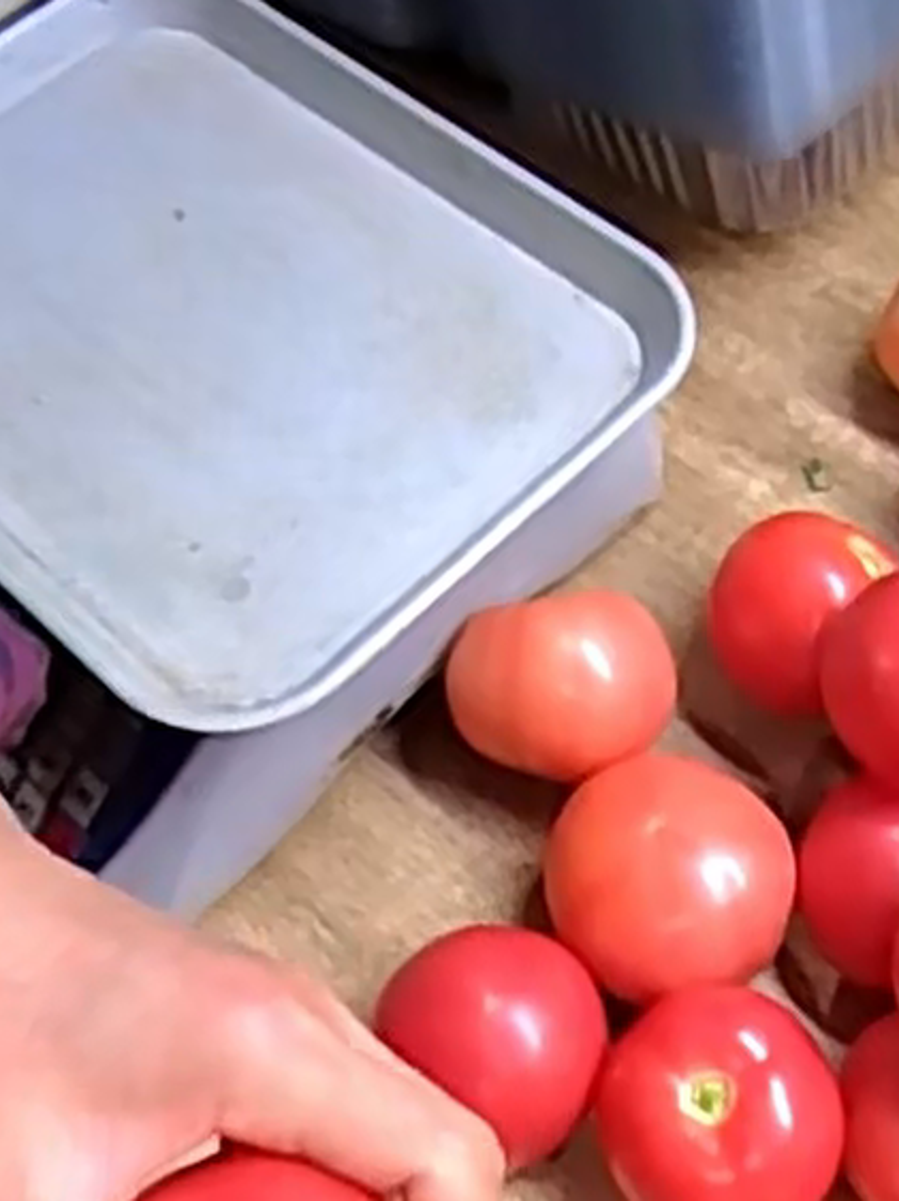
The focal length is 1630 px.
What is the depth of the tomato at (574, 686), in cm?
51.5
